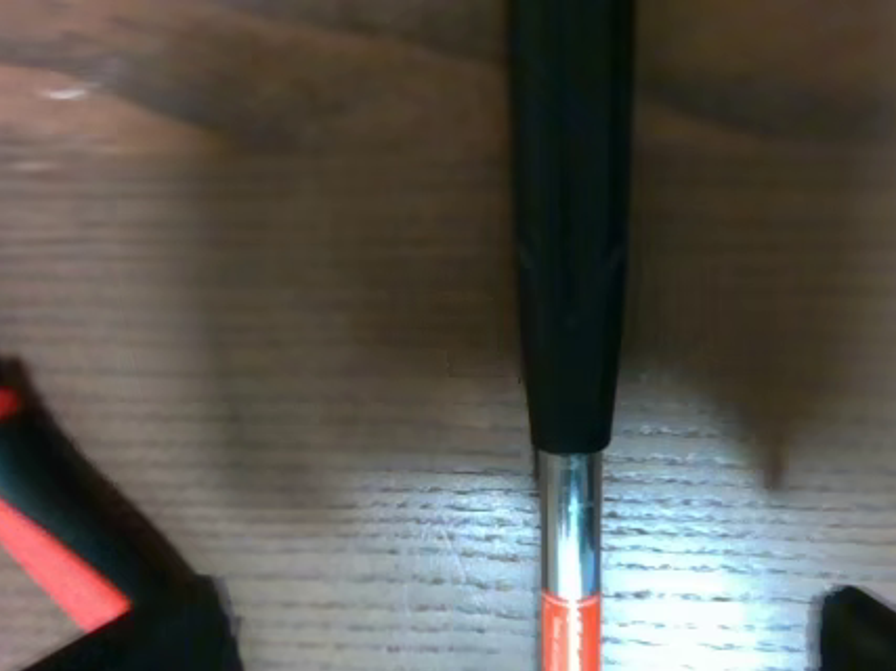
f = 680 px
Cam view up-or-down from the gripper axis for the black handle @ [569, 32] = up
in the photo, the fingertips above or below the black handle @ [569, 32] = below
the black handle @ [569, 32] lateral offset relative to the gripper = right by 6 millimeters
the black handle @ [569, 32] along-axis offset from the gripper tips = 23 millimeters
